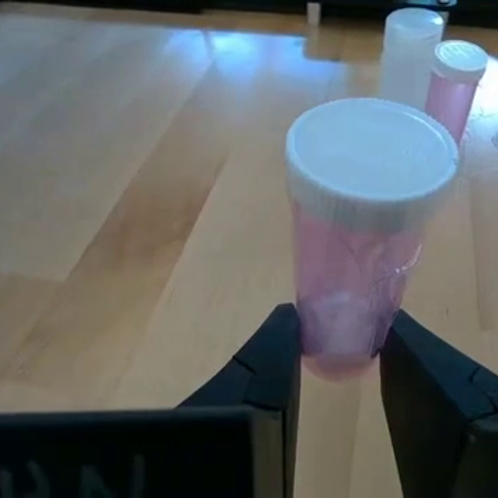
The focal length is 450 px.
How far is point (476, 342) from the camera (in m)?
0.185
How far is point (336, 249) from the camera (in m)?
0.072
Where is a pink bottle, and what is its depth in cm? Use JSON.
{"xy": [372, 151], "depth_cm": 7.0}
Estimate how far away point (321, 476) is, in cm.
15.3
